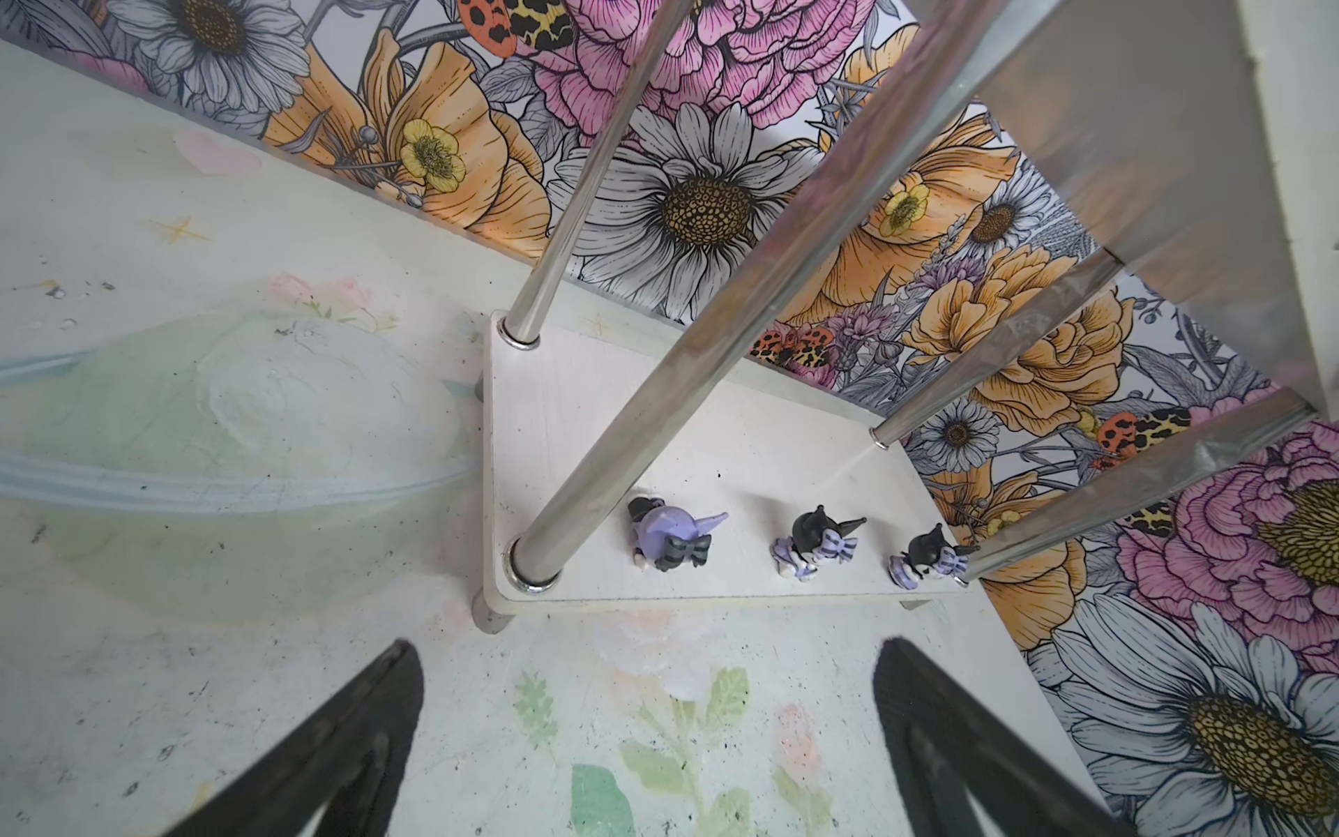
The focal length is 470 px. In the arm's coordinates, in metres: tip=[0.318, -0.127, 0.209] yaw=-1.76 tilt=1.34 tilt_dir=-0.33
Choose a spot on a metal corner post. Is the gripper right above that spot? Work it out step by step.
Metal corner post: at (523, 321)
Spot straight below the gripper: (408, 834)
Error right in the image ≈ -0.032 m (measured in the arm's xy plane; from this camera angle, the point appears right of the landing spot)
Error up in the image ≈ 0.237 m
Image right, in the arm's axes = (cos(yaw), sin(yaw)) = (cos(-1.76), sin(-1.76)) = (-0.188, -0.982)
Image up, in the arm's axes = (-sin(yaw), cos(yaw)) = (0.982, -0.188)
Move = error right × image right + error up × image up = -0.032 × (-0.188, -0.982) + 0.237 × (0.982, -0.188) = (0.239, -0.013) m
Goal = tip + move = (0.318, -0.127) + (0.239, -0.013) = (0.557, -0.140) m
Distance to move = √(0.239² + (-0.013)²) = 0.239 m
Lined up (within 0.02 m)? 0.239 ≥ 0.02, so no
